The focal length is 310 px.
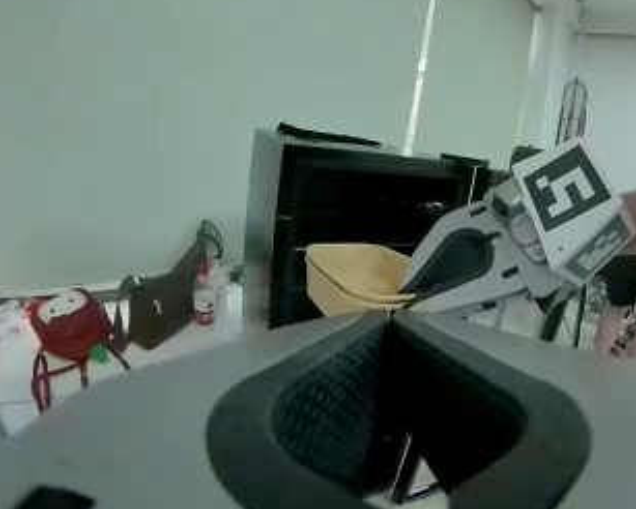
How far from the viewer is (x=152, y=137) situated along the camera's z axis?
0.888 m

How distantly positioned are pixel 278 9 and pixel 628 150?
3701 millimetres

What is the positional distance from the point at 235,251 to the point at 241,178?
0.909ft

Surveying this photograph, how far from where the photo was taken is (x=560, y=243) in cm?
17.2

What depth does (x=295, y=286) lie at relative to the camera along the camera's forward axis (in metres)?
0.517

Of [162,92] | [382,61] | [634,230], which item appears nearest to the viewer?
[634,230]

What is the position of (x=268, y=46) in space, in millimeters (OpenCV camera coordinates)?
(-204, -705, 936)

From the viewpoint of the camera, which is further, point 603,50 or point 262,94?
point 603,50

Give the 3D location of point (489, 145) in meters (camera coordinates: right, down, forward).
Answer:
(1.333, -0.795, 2.080)

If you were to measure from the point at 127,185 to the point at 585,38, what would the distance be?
4403 mm

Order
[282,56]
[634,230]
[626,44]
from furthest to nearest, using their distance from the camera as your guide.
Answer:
[626,44]
[282,56]
[634,230]

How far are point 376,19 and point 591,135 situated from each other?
3105 mm

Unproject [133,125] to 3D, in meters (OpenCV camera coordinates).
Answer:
(-0.565, -0.345, 0.841)

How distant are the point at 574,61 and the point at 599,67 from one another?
1.021 feet

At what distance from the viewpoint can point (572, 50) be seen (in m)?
2.301

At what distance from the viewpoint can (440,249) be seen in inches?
10.82

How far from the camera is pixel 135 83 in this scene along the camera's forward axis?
30.89 inches

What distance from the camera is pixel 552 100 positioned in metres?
2.217

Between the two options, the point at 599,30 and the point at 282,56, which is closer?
the point at 282,56

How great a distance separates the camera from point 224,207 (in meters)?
1.124

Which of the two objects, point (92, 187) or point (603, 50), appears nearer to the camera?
point (92, 187)

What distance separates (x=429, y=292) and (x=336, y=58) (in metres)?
1.168

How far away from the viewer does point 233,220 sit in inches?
45.78
